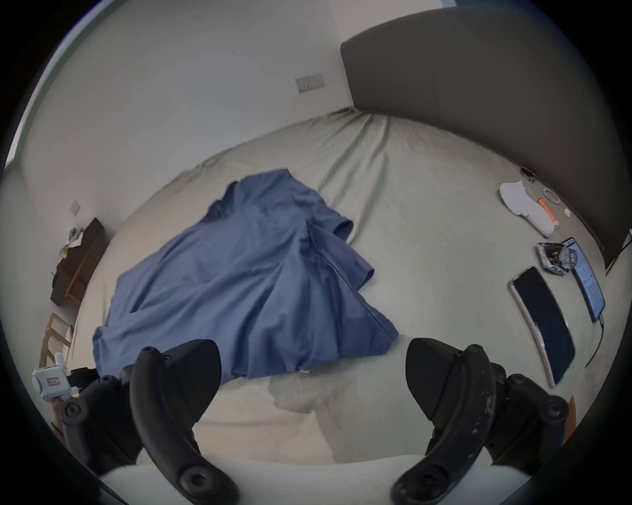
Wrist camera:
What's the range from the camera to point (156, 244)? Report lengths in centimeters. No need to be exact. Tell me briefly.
The range from the camera to point (156, 244) is 43 centimeters.

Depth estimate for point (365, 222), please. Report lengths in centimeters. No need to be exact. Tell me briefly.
Point (365, 222) lies at roughly 27 centimeters from the camera.

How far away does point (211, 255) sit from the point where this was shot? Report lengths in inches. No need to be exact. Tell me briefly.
From the lens, point (211, 255) is about 12 inches away.

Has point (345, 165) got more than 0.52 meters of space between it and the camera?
no

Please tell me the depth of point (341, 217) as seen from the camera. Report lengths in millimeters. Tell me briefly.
The range from the camera to point (341, 217) is 266 millimeters.

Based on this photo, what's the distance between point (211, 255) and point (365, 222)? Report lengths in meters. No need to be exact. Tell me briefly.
The actual distance between point (211, 255) and point (365, 222) is close to 0.27 meters.

